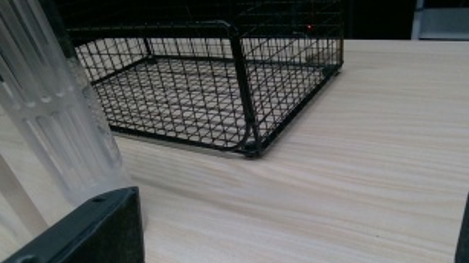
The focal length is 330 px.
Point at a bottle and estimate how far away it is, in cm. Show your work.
Position in the image: (40, 106)
Opposite edges: (5, 107), (71, 63)
Size in pixels = sqrt((71 - 5)^2 + (107 - 63)^2) = 79 px
Real size: about 3.3 cm
Depth = focal length * real size / size in pixels = 330 * 3.3 / 79 = 13.8 cm
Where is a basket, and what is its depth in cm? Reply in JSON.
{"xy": [210, 83], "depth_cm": 42.2}
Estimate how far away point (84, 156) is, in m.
0.17
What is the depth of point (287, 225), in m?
0.21
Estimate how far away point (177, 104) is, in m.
0.38
